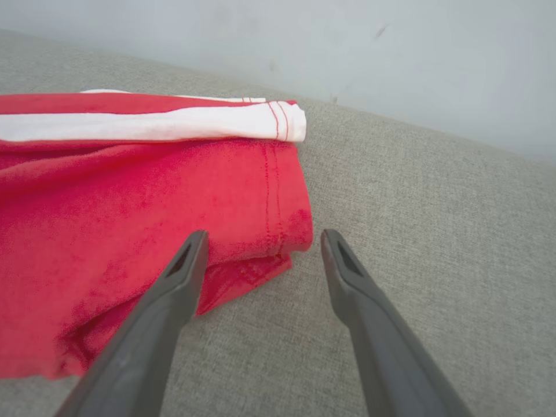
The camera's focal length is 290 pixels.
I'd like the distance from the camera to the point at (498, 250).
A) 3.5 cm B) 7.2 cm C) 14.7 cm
C) 14.7 cm
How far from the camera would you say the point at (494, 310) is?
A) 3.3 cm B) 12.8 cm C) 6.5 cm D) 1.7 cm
B) 12.8 cm
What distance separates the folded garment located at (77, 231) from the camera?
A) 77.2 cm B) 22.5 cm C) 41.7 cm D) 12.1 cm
D) 12.1 cm
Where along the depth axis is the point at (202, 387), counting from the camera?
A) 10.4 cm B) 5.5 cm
A) 10.4 cm
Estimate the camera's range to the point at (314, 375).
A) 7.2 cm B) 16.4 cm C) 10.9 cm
C) 10.9 cm
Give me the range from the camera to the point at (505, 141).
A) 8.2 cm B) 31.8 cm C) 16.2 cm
B) 31.8 cm
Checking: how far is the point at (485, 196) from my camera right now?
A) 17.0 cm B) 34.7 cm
A) 17.0 cm
